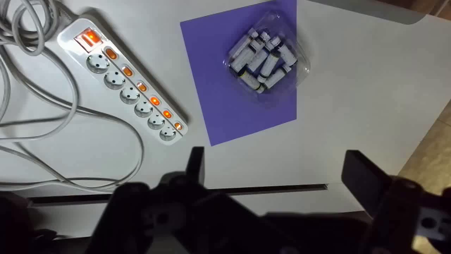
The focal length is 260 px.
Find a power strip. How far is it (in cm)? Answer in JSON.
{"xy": [86, 41], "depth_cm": 46.5}
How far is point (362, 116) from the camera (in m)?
0.83
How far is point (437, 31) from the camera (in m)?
0.73
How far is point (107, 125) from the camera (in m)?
0.60
